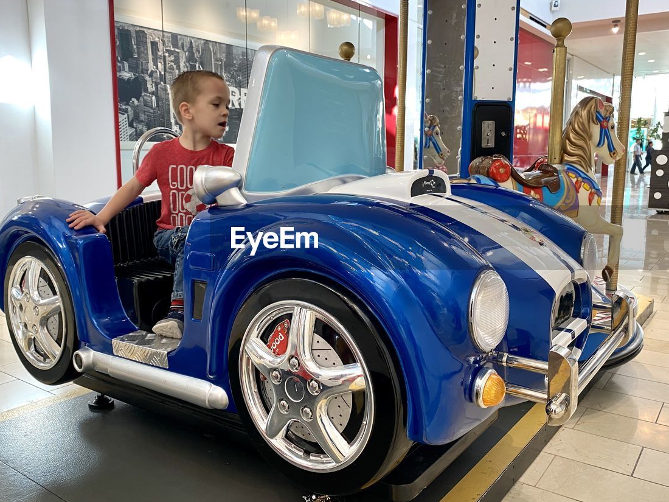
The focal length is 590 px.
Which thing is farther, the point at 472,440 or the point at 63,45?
the point at 63,45

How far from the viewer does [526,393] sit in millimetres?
1463

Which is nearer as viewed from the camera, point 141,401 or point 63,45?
point 141,401

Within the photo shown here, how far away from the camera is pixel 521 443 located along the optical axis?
6.59 ft

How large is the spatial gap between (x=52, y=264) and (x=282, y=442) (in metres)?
1.12

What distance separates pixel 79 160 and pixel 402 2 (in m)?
3.28

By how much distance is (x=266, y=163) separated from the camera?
179 cm

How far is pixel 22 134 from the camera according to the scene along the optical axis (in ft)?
18.0

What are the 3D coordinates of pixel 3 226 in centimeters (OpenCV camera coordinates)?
(-128, -10, 228)

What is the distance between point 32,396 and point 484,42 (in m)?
3.10

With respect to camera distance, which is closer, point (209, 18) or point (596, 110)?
point (596, 110)

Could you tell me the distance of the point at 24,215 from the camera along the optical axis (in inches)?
86.1

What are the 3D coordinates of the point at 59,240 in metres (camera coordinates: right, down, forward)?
(-0.96, -0.04, 2.05)

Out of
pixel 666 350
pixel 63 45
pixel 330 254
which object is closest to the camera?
pixel 330 254

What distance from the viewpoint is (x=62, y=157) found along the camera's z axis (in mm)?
5425

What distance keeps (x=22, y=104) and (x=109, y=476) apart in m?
4.66

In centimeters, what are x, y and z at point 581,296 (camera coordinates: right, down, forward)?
(85, 16, 207)

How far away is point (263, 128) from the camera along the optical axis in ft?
5.78

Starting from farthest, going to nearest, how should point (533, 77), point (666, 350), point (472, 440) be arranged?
1. point (533, 77)
2. point (666, 350)
3. point (472, 440)

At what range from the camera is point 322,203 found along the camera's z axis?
5.21 ft

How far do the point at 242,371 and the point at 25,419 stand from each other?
1.12 m

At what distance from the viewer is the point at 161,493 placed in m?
1.68

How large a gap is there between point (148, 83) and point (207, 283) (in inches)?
205
